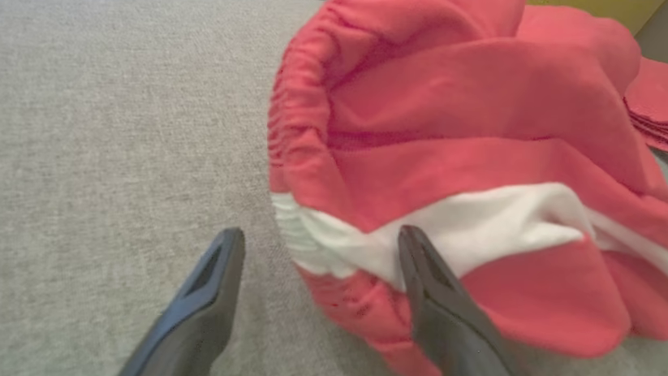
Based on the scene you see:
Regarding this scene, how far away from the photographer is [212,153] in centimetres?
13.9

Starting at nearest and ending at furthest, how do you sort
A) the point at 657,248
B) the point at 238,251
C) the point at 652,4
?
the point at 238,251
the point at 657,248
the point at 652,4

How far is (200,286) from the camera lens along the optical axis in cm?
8.3

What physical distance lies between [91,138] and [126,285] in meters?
0.057

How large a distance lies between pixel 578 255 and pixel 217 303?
95 millimetres

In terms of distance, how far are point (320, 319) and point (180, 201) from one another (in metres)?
0.055

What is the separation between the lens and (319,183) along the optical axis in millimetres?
94

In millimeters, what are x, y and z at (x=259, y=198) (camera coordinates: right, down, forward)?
(-25, 4, 131)

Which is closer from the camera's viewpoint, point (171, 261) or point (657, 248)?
point (171, 261)

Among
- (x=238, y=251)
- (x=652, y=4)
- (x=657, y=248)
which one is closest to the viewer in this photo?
(x=238, y=251)

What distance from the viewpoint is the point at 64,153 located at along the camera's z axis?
12.0 centimetres

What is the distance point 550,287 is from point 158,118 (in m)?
0.139

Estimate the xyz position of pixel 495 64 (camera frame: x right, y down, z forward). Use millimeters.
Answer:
(43, -33, 108)

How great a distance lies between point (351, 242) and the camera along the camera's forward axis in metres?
0.096

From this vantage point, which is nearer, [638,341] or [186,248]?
[186,248]

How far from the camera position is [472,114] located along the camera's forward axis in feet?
0.368

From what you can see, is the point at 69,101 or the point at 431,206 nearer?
the point at 431,206

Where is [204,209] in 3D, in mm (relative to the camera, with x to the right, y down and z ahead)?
(-40, 7, 122)

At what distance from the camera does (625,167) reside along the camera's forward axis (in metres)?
0.130

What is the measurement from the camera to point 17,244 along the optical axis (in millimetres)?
95

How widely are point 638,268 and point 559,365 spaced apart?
0.045 meters

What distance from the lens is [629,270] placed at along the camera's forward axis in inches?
5.36

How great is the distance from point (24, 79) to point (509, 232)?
16.8 cm
